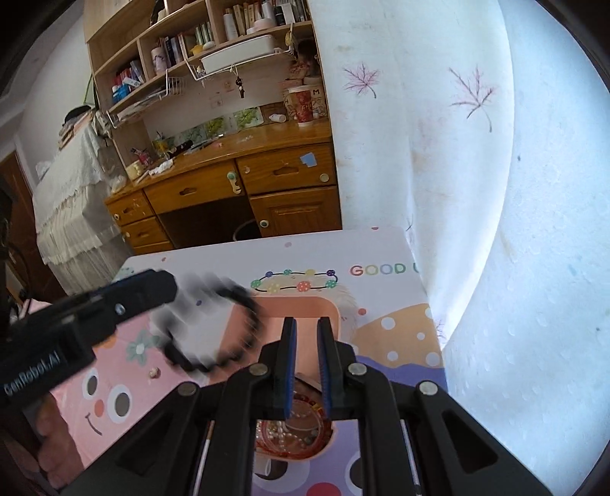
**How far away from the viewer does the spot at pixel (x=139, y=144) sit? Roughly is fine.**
103 centimetres

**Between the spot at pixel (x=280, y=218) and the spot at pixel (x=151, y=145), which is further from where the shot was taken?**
The spot at pixel (x=151, y=145)

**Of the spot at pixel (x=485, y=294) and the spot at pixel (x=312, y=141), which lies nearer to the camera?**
The spot at pixel (x=485, y=294)

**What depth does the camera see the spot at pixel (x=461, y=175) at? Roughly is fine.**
18 centimetres

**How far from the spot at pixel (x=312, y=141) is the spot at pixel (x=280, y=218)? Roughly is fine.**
33 centimetres

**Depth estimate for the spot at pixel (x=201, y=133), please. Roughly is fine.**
113 centimetres

